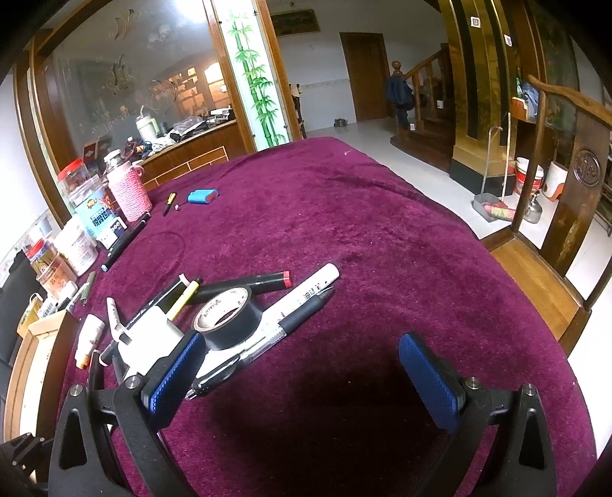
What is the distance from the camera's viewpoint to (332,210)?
29.2 centimetres

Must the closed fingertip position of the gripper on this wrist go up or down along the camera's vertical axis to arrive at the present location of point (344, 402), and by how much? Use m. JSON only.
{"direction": "down", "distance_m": 0.049}

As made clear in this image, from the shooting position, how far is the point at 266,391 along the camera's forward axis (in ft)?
0.464

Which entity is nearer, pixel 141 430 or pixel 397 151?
pixel 141 430

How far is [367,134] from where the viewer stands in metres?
3.259

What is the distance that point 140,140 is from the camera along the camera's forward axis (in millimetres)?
1003

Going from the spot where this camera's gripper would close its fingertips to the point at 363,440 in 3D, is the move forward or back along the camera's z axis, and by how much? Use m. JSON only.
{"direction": "back", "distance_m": 0.025}

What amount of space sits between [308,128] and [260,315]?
4.392 meters

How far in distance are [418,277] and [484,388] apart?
0.448ft

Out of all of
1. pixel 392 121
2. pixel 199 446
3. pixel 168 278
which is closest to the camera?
pixel 199 446

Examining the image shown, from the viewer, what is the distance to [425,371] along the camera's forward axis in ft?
0.257

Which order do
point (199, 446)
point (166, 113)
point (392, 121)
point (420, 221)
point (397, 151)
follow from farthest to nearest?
point (392, 121), point (397, 151), point (166, 113), point (420, 221), point (199, 446)

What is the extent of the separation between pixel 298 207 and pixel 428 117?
10.481 feet

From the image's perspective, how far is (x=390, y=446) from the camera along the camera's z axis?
0.096 meters

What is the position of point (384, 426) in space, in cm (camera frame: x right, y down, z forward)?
(4.8, 9.5, 10.7)

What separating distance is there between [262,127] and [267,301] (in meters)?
1.275

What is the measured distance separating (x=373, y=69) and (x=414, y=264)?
16.645 feet

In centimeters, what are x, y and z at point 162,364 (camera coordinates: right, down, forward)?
(-5.6, 4.0, 7.5)

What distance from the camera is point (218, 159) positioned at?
43.01 inches

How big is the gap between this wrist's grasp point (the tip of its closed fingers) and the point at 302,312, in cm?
4.7

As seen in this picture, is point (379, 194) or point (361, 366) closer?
point (361, 366)

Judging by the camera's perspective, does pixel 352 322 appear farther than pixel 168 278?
No

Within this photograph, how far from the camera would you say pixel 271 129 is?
46.75 inches

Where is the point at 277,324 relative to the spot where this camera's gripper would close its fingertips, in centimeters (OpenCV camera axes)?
(-2.0, 0.8, 4.1)

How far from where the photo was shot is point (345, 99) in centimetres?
365.0

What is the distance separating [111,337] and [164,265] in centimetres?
12.8

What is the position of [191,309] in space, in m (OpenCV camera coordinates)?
(-0.111, 0.046, 0.215)
